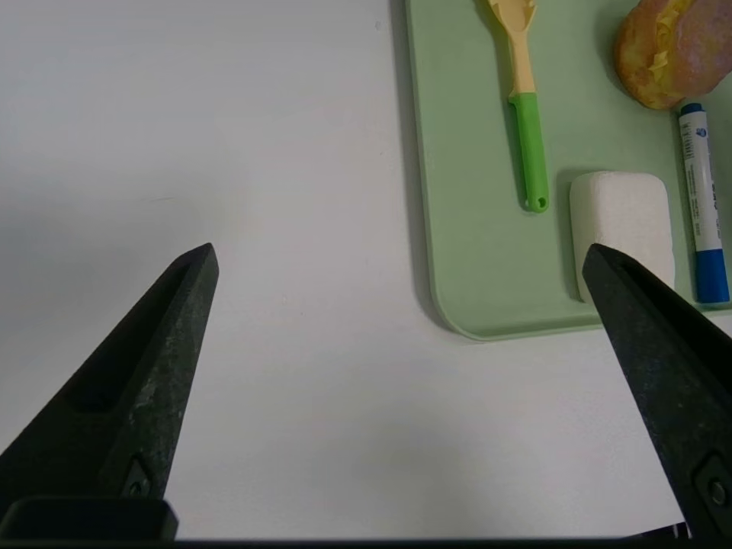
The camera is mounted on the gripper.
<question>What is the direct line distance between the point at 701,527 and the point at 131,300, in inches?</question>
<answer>About 9.9 in.</answer>
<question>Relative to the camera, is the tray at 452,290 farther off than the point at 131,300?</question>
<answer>yes</answer>
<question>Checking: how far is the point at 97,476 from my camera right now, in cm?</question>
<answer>Depth: 6.4 cm.</answer>
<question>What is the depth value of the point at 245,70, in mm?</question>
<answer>Roughly 281 mm.</answer>
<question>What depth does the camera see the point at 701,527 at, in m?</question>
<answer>About 0.081 m from the camera.</answer>
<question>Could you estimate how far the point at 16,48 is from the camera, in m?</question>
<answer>Somewhere near 0.249 m.</answer>
